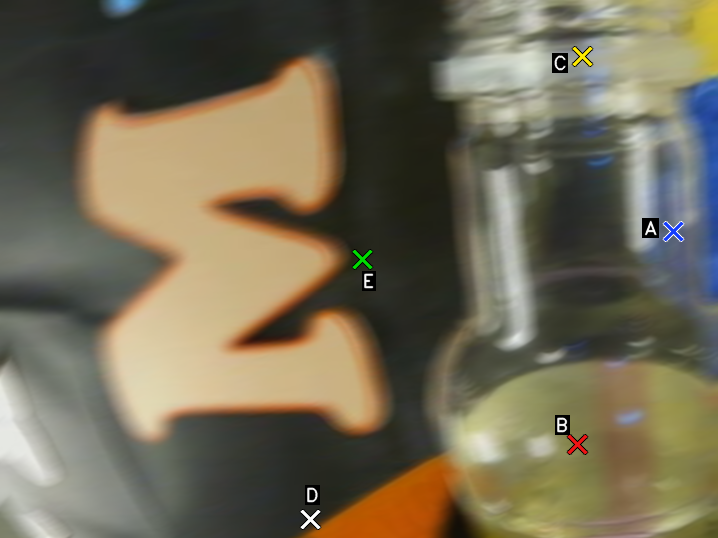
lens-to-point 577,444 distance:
8 centimetres
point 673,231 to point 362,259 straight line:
40 centimetres
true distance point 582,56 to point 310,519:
56 centimetres
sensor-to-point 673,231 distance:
8 centimetres
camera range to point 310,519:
52 centimetres
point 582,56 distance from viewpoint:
7 centimetres
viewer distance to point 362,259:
47 centimetres
